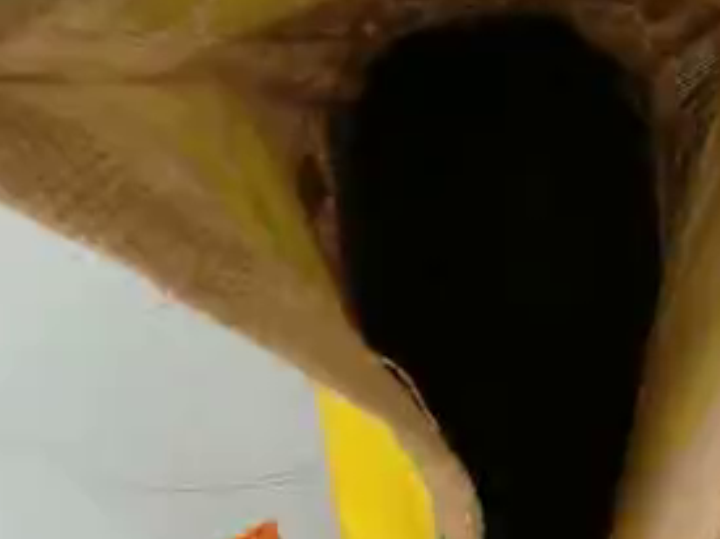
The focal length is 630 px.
Q: What's the camera depth reading for the spot at <297, 521>, in cm? Digits only.
A: 41.9
Q: From the camera, how far is the spot at <19, 249>, in cm? Digits only.
A: 42.8
Q: For this image, is the spot at <124, 399> less than 90 cm away from the camera?
A: Yep.
Q: What distance is there between the spot at <223, 493> and the spot at <82, 438>, in cm? Digits only.
A: 9.0
Q: Work out how far the spot at <223, 493> is from the camera's viewpoint. (in cm) Digits only.
A: 42.6
Q: Let me know the depth of the spot at <111, 425>. (in cm) Digits only.
A: 43.2
Q: How far is the spot at <82, 438> from me, looking through this camera, in cm? Digits only.
A: 43.7
